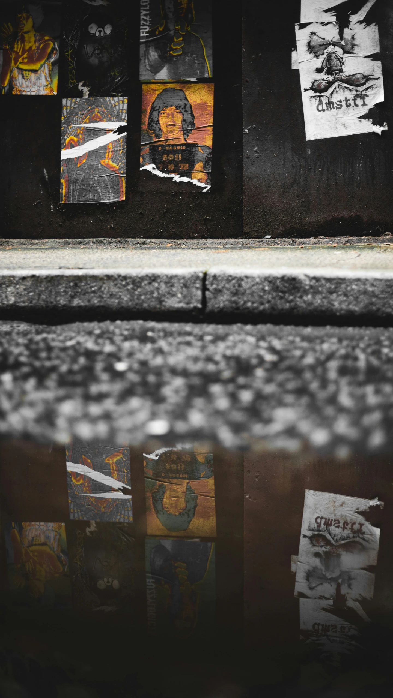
Input: The portrait of person with dark hair at pixel [178, 131]: how wide? Give it in m.
Output: 0.29
Input: Work out how far the portrait of person with dark hair at pixel [178, 131] is from the camera's viewpoint. Give it in m.
Output: 2.24
Input: Does the poster with insect drawing at pixel [339, 78] measure wider than 0.61 m across? Answer yes or no.
Output: no
